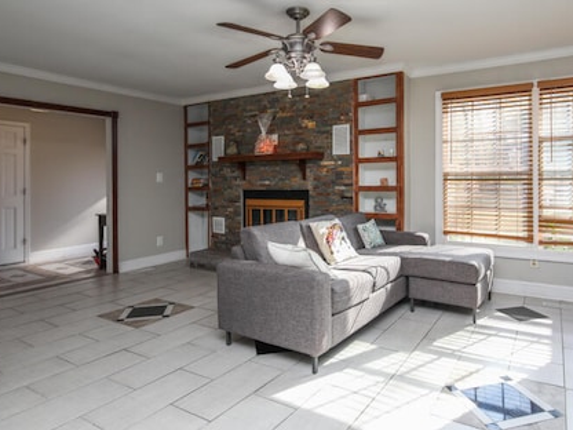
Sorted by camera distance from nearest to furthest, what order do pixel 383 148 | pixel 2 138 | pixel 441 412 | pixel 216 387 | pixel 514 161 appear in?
pixel 441 412
pixel 216 387
pixel 514 161
pixel 383 148
pixel 2 138

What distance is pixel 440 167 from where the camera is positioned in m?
4.48

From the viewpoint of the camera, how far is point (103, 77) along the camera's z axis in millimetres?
5200

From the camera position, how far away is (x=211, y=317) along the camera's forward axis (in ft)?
12.4

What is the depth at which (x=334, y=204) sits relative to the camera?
507 cm

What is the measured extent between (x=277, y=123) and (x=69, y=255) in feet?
14.3

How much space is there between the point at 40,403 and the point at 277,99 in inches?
165

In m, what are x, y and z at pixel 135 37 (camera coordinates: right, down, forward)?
(-1.36, -1.62, 3.74)

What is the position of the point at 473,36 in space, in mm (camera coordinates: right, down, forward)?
(1714, -1636, 3413)

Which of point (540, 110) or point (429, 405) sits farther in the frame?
point (540, 110)

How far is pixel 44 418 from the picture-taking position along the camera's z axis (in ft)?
7.63

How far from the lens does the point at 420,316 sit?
3.58 metres

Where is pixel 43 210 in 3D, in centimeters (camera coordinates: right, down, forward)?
(-385, -11, 699)

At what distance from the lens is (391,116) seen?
473 centimetres

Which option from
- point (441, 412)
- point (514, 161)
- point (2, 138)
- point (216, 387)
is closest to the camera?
point (441, 412)

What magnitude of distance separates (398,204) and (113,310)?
3133 millimetres

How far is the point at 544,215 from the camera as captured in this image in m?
3.93

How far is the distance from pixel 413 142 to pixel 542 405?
10.3 ft

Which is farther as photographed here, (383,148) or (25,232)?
(25,232)

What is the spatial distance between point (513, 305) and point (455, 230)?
104cm

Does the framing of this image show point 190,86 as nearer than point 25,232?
Yes

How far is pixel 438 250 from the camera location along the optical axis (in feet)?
12.6

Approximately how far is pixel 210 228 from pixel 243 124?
5.63ft
